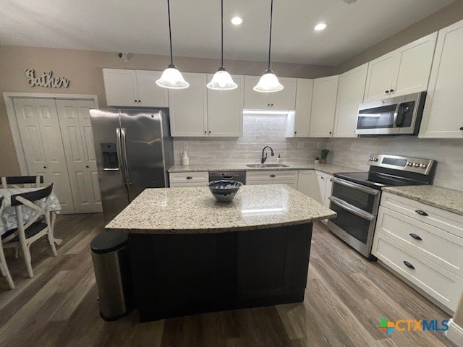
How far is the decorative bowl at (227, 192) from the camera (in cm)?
140.9
